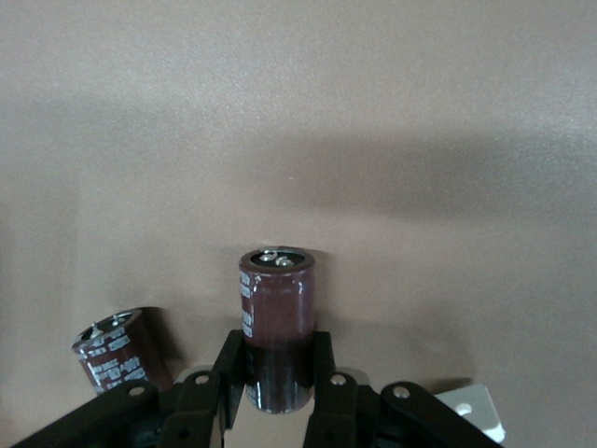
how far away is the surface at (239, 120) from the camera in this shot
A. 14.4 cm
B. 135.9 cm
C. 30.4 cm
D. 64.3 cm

A

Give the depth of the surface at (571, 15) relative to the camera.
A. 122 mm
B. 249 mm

A

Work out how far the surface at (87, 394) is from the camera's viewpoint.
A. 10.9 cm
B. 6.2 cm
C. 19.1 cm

C

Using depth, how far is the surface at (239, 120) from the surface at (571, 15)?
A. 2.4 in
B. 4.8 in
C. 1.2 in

B

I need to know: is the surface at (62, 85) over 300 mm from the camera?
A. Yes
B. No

B

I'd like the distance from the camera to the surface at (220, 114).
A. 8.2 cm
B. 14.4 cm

B

